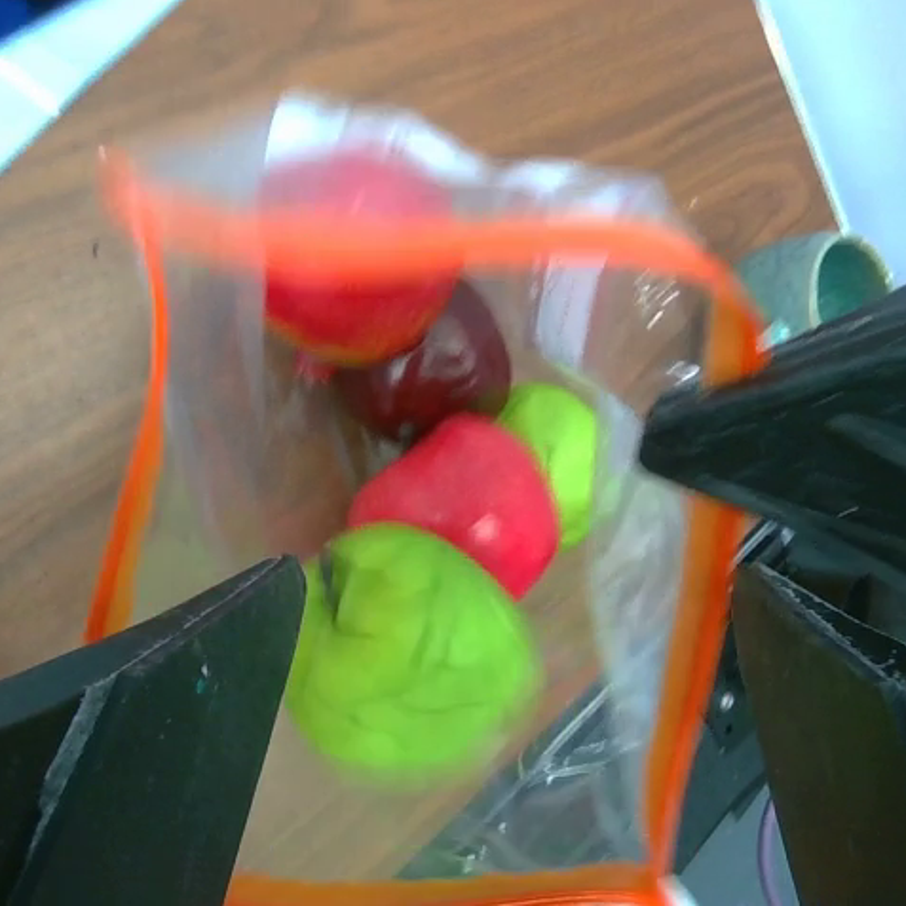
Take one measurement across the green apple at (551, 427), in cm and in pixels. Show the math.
Real size ≈ 6.3 cm
Edge pixels: (529, 383), (592, 507)
Size in pixels = √((592 - 529)² + (507 - 383)²) = 139 px
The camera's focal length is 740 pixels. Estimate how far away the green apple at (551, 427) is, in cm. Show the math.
Depth = focal length · real size / size in pixels = 740 · 6.3 / 139 = 33.5 cm
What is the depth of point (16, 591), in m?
0.269
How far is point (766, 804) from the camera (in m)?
0.480
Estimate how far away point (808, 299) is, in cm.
41.1
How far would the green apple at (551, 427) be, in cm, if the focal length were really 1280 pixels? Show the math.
Depth = focal length · real size / size in pixels = 1280 · 6.3 / 139 = 58.0 cm
